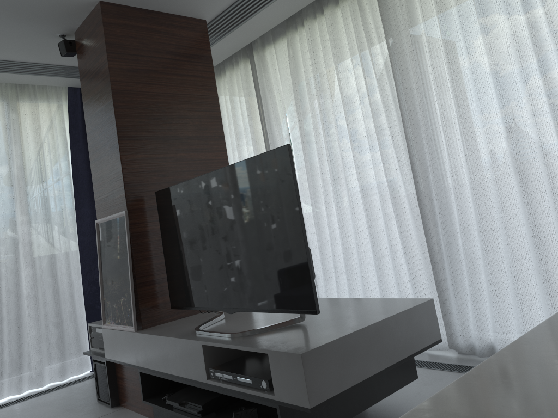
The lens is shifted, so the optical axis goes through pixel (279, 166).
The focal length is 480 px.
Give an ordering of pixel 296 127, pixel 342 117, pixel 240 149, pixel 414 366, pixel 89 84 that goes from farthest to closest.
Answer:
pixel 240 149 → pixel 296 127 → pixel 342 117 → pixel 89 84 → pixel 414 366

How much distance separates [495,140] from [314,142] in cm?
146

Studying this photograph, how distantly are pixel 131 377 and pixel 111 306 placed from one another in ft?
1.46

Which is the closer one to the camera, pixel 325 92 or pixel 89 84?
pixel 89 84

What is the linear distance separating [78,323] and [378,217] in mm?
2749

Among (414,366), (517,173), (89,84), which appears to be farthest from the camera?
(89,84)

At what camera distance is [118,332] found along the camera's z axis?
292 centimetres

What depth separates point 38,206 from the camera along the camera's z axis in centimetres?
415

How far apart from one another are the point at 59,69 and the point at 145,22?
1229 millimetres

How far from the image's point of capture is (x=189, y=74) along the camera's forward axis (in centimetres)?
337

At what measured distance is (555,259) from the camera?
8.20 ft

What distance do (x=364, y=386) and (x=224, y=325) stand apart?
2.55ft

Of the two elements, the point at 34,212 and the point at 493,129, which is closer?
the point at 493,129

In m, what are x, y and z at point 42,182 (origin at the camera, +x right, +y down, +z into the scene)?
(-2.04, 0.14, 4.15)

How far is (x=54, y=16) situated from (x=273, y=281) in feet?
7.59

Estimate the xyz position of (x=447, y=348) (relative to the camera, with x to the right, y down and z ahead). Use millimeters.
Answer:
(1051, 1138, 2999)

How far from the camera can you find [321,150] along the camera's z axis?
12.3 ft

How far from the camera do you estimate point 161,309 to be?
2895mm

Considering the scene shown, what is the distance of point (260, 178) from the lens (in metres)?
2.16

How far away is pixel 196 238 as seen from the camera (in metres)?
2.59

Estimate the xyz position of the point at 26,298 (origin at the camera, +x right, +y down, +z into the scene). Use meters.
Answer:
(-2.07, 1.09, 3.95)

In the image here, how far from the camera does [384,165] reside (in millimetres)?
3235

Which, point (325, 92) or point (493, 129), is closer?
point (493, 129)
